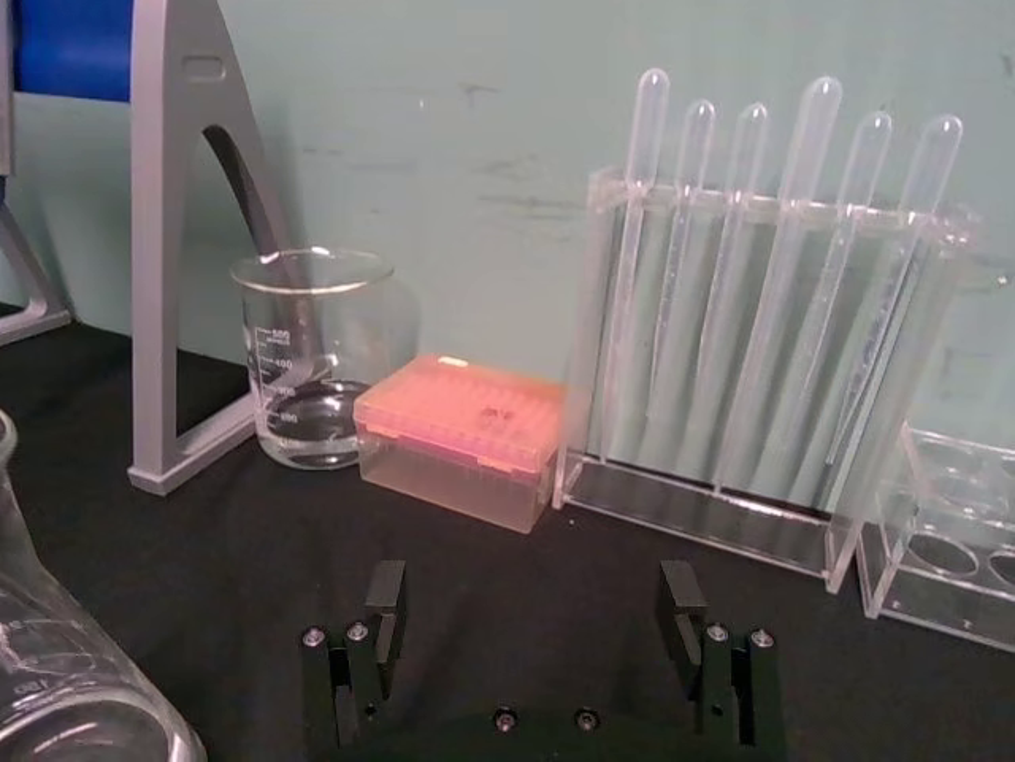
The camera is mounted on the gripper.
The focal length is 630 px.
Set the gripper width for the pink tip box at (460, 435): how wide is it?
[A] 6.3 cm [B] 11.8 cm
[B] 11.8 cm

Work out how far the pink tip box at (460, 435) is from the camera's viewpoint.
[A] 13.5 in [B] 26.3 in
[A] 13.5 in

